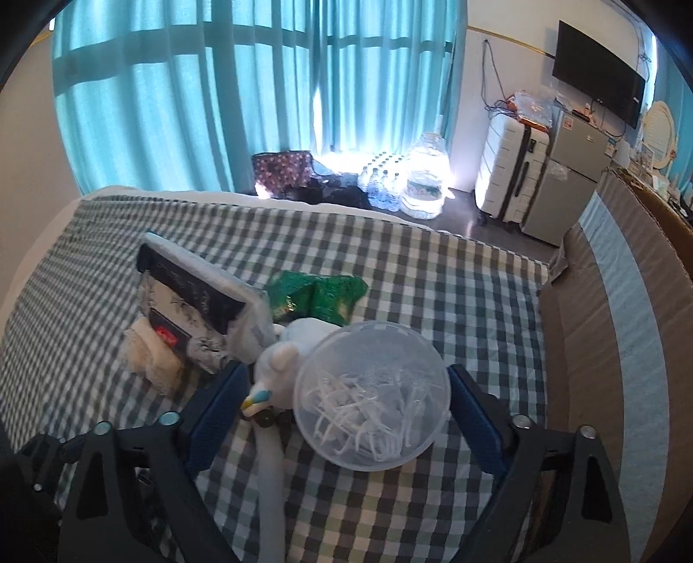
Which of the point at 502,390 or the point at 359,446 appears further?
the point at 502,390

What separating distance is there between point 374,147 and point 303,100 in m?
0.60

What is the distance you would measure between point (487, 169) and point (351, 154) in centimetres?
94.1

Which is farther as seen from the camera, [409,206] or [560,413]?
[409,206]

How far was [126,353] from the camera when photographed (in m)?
0.14

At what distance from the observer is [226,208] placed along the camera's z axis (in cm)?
28.0

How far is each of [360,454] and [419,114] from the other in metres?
1.84

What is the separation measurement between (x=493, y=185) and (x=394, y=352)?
1.43 metres

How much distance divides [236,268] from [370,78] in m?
1.75

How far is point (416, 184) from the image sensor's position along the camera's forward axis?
1.21 metres

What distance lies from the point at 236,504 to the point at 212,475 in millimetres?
25

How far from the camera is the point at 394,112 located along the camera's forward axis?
57.10 inches

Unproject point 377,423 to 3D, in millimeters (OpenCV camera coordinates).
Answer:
(11, 46, 86)

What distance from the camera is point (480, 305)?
20.8cm

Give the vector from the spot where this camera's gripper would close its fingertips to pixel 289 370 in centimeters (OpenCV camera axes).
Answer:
(-2.8, 0.1, -0.6)

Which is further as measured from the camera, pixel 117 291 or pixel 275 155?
pixel 275 155

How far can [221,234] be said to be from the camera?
270mm

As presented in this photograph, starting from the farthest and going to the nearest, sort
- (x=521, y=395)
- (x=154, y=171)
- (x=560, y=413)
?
(x=154, y=171), (x=521, y=395), (x=560, y=413)

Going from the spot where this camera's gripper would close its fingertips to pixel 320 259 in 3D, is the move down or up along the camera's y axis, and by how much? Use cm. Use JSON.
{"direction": "up", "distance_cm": 6.5}

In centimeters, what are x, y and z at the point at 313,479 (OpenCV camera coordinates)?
(-2.0, 11.4, 13.2)

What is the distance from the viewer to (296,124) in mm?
1434

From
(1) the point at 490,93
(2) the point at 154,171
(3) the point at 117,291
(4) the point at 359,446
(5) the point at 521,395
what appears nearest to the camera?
(4) the point at 359,446

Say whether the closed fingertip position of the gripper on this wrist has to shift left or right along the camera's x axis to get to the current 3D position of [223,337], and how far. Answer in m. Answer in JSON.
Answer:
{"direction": "left", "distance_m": 0.072}

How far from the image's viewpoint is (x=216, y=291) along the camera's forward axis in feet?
0.44

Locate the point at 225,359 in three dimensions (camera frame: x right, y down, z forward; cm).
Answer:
(-6.8, 3.9, 13.8)

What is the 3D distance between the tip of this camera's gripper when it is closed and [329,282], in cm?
7.7

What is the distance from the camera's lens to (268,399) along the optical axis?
12.4 centimetres
